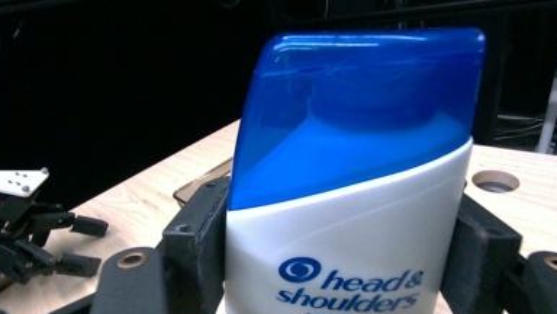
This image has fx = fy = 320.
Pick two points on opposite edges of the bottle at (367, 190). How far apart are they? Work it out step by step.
Actual size ≈ 5.2 cm
Edges: (233, 172), (458, 203)
Size in pixels = √((458 - 233)² + (203 - 172)²) = 227 px
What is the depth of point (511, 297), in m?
0.066
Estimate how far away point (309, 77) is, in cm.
6.2
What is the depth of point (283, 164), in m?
0.068
